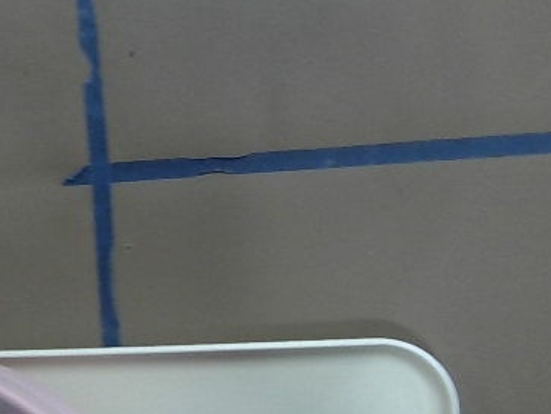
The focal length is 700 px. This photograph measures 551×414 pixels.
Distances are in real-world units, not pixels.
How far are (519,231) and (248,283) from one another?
12.9 cm

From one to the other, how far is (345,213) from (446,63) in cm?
8.2

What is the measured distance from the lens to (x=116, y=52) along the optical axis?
341 millimetres

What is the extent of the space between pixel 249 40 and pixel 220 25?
0.62 inches

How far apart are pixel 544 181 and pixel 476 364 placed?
9.1 centimetres

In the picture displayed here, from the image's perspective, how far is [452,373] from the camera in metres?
0.347

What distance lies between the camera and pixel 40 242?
13.68 inches

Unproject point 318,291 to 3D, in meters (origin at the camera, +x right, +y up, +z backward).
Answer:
(0.020, -0.041, -0.346)

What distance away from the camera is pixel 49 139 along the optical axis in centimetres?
34.4

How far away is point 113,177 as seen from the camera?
0.345 metres

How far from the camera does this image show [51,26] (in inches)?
13.42

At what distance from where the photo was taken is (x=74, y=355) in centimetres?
34.1

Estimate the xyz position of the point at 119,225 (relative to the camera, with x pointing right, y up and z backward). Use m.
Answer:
(-0.078, -0.009, -0.346)

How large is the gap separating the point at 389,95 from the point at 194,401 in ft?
0.570

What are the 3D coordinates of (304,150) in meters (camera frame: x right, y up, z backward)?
(0.013, 0.027, -0.341)

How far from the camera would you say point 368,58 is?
33.8cm

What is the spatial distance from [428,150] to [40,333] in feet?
0.697

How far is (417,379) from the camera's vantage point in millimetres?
341
